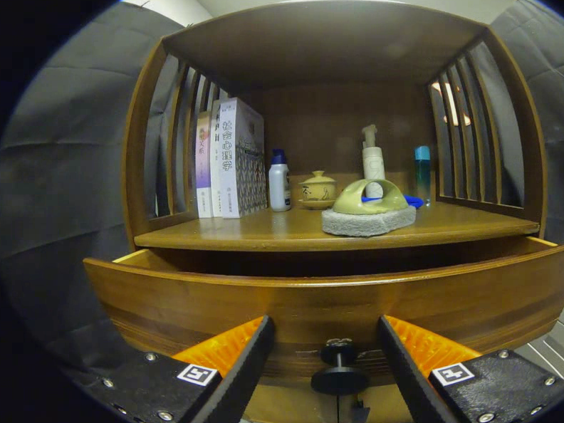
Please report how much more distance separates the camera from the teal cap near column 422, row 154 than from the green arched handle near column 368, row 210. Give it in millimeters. Roughly 195 mm.
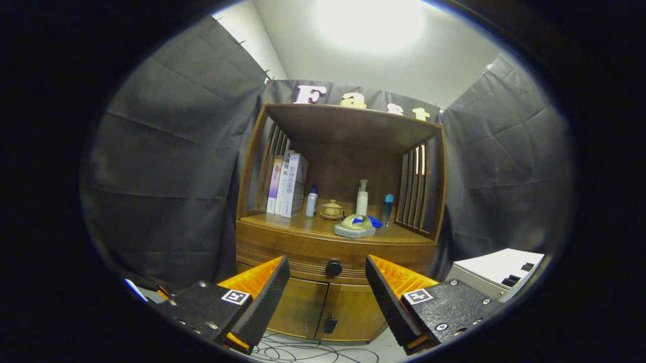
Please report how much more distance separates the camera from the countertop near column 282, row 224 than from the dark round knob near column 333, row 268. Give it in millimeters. Roughly 113 mm.
